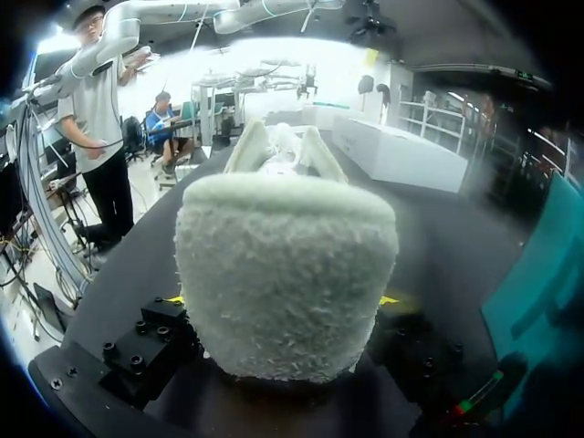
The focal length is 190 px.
Question: Quick check: how far is the spot at x=162, y=284 from the shoe at x=287, y=275? Reply in plain English.
Answer: approx 147 millimetres

Question: Quick check: how far is the spot at x=159, y=202 from the spot at x=432, y=302? Reply in plain English.
Answer: approx 371 millimetres

Question: Quick check: how far is the spot at x=352, y=130 from the spot at x=241, y=102? Reply in plain English.
Answer: approx 3573 millimetres

